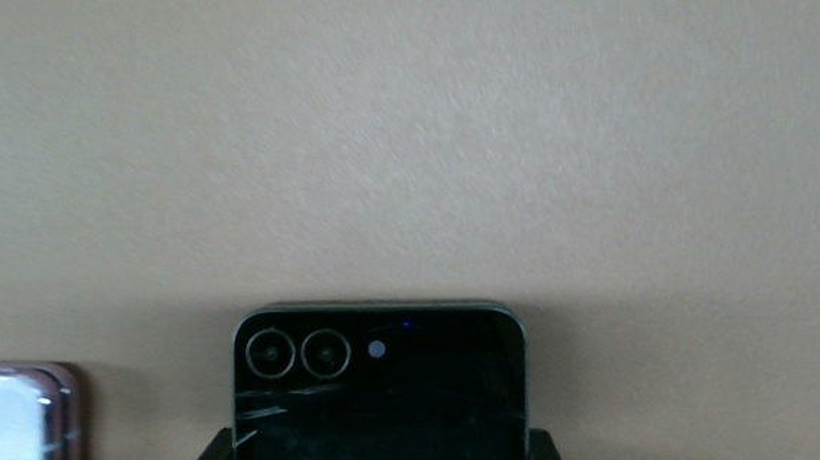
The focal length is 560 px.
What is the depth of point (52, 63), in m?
0.15
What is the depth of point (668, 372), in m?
0.14
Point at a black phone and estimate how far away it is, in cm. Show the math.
Position in the image: (380, 412)
Edge pixels: (234, 444), (527, 440)
Size in pixels = √((527 − 234)² + (444 − 440)²) = 293 px
True size ≈ 7.0 cm
Distance from the camera = focal length × true size ÷ size in pixels = 560 × 7.0 ÷ 293 = 13.4 cm
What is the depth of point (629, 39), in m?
0.14
